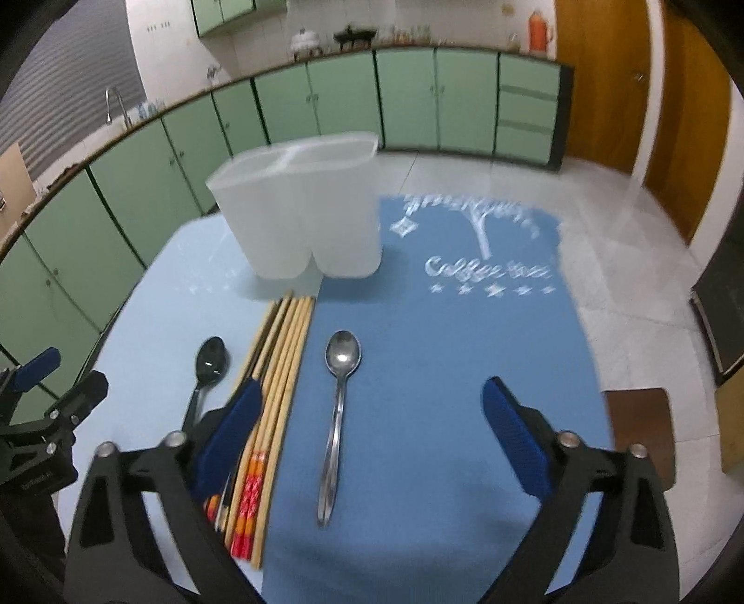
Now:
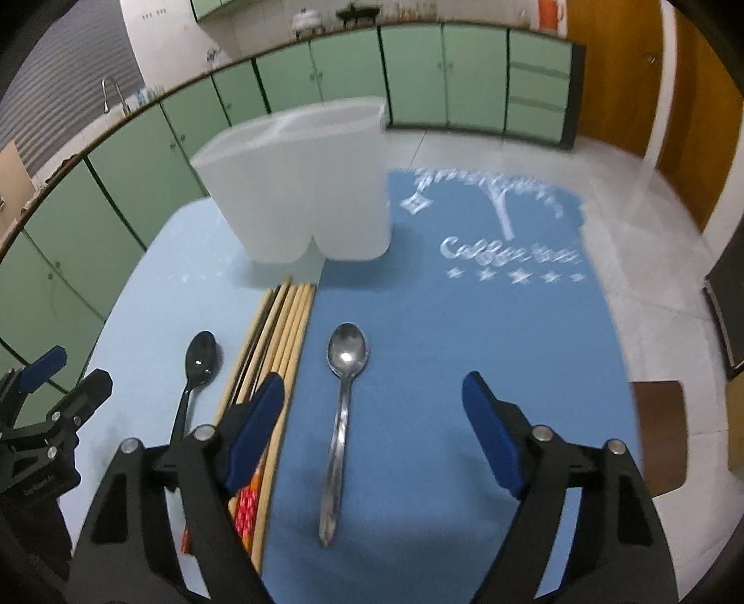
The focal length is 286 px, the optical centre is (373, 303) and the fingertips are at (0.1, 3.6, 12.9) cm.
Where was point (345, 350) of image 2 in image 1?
[341, 352]
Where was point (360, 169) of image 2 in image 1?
[355, 199]
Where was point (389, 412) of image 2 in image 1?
[380, 406]
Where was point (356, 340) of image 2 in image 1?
[350, 343]
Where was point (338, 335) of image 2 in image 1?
[335, 339]
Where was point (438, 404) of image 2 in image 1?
[424, 400]
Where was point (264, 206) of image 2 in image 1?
[271, 228]
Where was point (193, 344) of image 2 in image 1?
[203, 347]
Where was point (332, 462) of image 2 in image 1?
[329, 451]
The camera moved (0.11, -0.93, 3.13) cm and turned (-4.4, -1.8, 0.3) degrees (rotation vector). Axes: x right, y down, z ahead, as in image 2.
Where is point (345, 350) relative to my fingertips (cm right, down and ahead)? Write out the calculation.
In image 1: (341, 352)
Lens distortion: small
Corrected for the turn = (341, 352) rotated by (4.4, 1.8, -0.3) degrees = (351, 330)
Shift in y = 330 - 350 = -20 px
Pixels from centre = 330 - 303 = 27 px
Depth = (focal length · move down - pixels from centre · move ahead) / shift = (286 · (-0.93) - 27 · 3.13) / (-20) = (-265.98 - 84.51) / (-20) = -350.49 / (-20) = 17.5 cm
Right of the camera = (x - centre x) · depth / focal length = (345 - 373) · 17.5 / 286 = -1.7 cm
Down from the camera = (y - centre y) · depth / focal length = (350 - 303) · 17.5 / 286 = 2.9 cm
From the fingertips = (right, down, depth) - fingertips = (-1.7, 2.9, 17.5) - (0.1, 3.6, 12.9) = (-1.8, -0.7, 4.6) cm
Between the fingers? no
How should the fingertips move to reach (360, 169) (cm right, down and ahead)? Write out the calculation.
In image 1: (355, 199)
Lens distortion: small
Corrected for the turn = (355, 199) rotated by (4.4, 1.8, -0.3) degrees = (363, 174)
Shift in y = 174 - 169 = 5 px, too small to triangulate
Depth by eye ≈ 16.9 cm
Right of the camera ≈ -0.8 cm
Down from the camera ≈ -8.6 cm
From the fingertips = (right, down, depth) - fingertips = (-0.8, -8.6, 16.9) - (0.1, 3.6, 12.9) = (-0.9, -12.2, 4.0) cm
Between the fingers? no
